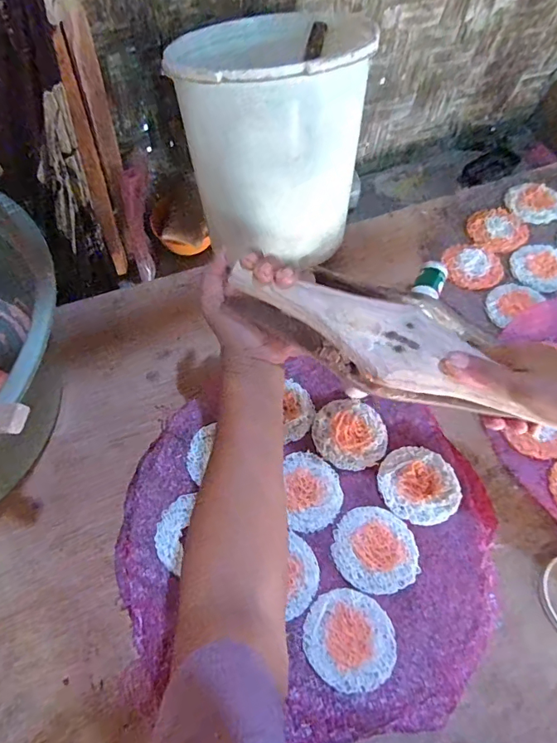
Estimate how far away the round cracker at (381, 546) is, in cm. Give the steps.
Edge pixels: (331, 551), (418, 551)
Actual span ≈ 8.7 cm
Apparent span = 418 - 331 = 87 px
Focal length ≈ 470 px
Depth = focal length · actual span / apparent span = 470 · 8.7 / 87 = 47.0 cm
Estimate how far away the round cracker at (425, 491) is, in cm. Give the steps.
Edge pixels: (377, 487), (461, 487)
Actual span ≈ 8.9 cm
Apparent span = 461 - 377 = 84 px
Depth = focal length · actual span / apparent span = 470 · 8.9 / 84 = 49.8 cm
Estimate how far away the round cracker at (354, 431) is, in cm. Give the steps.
Edge pixels: (310, 435), (387, 435)
Actual span ≈ 8.5 cm
Apparent span = 387 - 310 = 77 px
Depth = focal length · actual span / apparent span = 470 · 8.5 / 77 = 51.9 cm
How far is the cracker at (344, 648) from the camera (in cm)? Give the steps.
Edge pixels: (349, 589), (349, 695)
Actual span ≈ 9.7 cm
Apparent span = 695 - 589 = 106 px
Depth = focal length · actual span / apparent span = 470 · 9.7 / 106 = 43.0 cm
